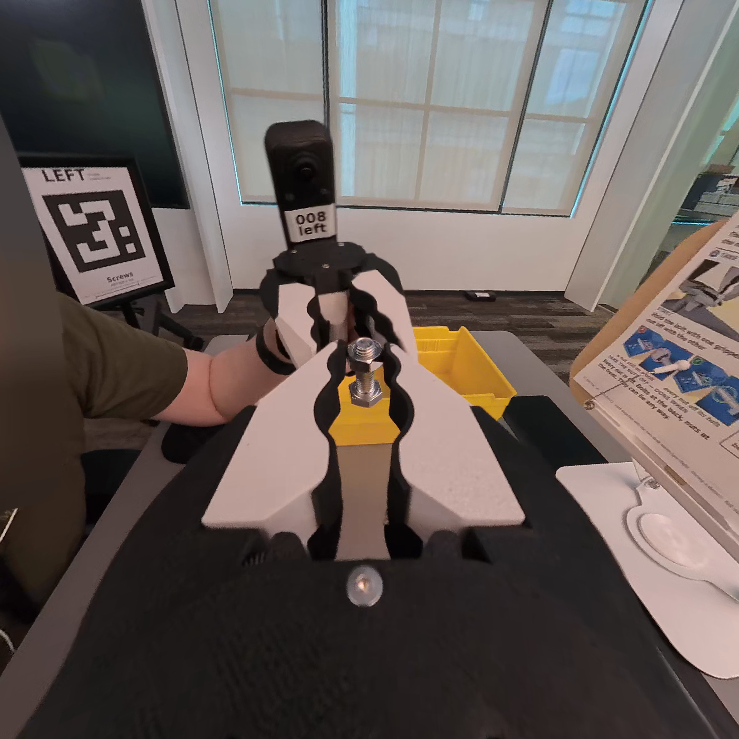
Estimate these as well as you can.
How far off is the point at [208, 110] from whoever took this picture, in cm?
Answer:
215.7 cm
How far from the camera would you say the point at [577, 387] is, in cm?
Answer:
40.0 cm
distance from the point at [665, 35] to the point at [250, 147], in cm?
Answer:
312.3 cm
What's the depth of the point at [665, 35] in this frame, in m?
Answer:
2.234 m
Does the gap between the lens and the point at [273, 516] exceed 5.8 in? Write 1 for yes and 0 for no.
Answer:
0
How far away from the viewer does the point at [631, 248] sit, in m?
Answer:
2.775 m
